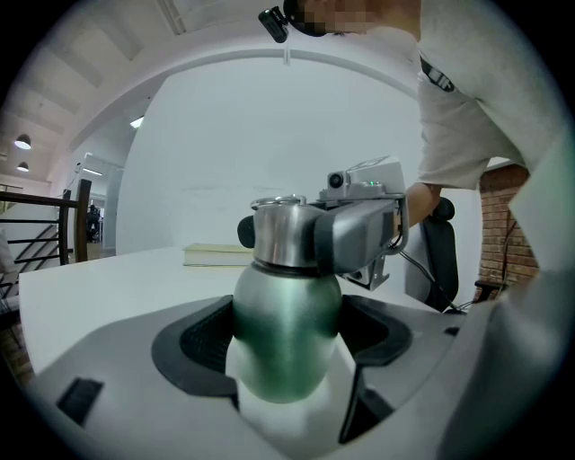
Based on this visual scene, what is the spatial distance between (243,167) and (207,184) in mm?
191

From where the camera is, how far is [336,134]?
596 millimetres

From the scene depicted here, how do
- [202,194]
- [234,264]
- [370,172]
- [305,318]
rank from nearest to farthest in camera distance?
[305,318] → [370,172] → [234,264] → [202,194]

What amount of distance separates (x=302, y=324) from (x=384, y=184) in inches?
5.60

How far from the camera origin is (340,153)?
0.596 meters

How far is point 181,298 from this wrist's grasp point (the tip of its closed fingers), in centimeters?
20.8

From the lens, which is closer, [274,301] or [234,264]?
[274,301]

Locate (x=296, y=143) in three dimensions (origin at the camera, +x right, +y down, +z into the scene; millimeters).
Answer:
(48, -415, 585)

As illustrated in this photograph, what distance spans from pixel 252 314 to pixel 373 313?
0.222 feet

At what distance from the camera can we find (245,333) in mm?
72

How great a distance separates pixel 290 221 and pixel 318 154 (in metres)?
0.647

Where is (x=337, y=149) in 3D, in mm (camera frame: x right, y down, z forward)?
(251, -400, 596)

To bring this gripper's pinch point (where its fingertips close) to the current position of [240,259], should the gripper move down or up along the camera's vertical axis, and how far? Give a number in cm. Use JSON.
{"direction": "down", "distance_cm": 3.5}

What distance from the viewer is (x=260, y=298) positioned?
7.0cm

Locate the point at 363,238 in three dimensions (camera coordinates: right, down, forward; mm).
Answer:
(31, 4, 50)

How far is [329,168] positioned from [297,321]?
25.85 inches

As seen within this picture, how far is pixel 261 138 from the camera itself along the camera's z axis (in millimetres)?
576

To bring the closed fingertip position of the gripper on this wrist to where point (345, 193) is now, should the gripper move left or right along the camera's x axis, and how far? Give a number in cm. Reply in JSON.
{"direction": "right", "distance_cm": 5.7}

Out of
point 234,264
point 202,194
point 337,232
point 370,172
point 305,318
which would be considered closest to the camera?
point 337,232

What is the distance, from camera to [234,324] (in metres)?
0.081

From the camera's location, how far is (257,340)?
0.225 ft

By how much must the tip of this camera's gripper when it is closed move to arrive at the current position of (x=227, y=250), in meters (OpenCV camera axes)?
(-0.191, 0.010, 0.290)

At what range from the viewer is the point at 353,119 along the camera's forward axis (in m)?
0.602

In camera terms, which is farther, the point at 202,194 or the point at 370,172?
the point at 202,194

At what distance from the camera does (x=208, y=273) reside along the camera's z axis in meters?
0.307

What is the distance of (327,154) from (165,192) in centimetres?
84.1

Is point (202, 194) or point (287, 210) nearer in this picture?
point (287, 210)
